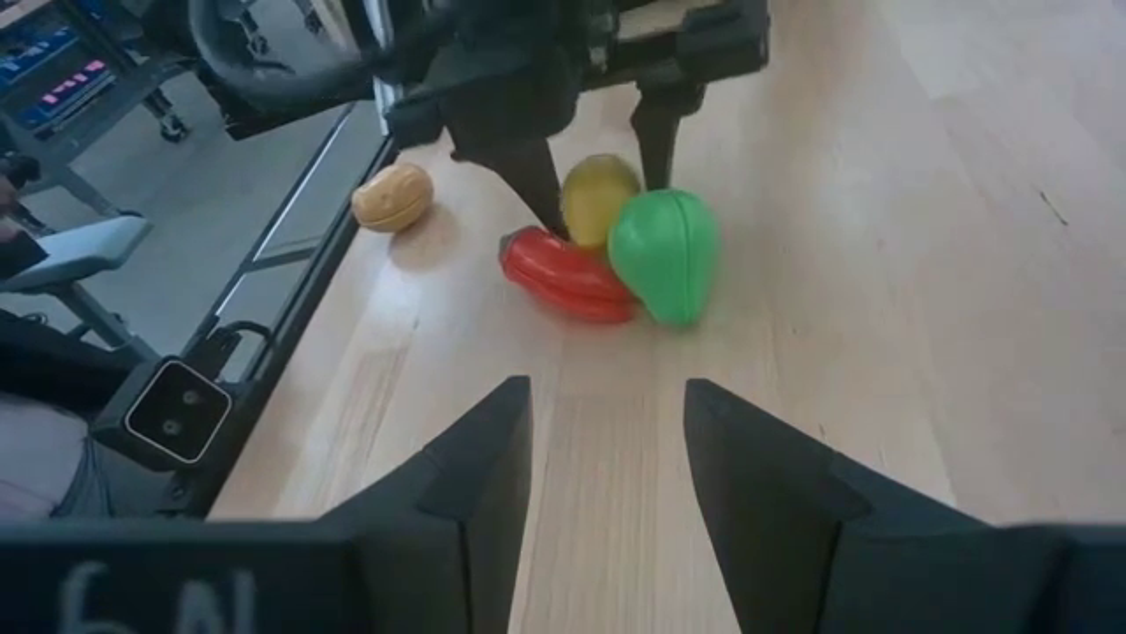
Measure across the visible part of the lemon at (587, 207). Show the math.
Real size ≈ 4.6 cm
Opposite edges: (570, 236), (619, 157)
Size in pixels = sqrt((619 - 570)^2 + (236 - 157)^2) = 93 px
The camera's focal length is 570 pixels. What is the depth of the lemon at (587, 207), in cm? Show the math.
Depth = focal length * real size / size in pixels = 570 * 4.6 / 93 = 28.2 cm
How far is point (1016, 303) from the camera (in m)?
0.214
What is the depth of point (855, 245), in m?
0.255
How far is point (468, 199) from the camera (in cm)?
40.5
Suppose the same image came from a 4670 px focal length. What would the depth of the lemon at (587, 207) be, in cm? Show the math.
Depth = focal length * real size / size in pixels = 4670 * 4.6 / 93 = 231.0 cm
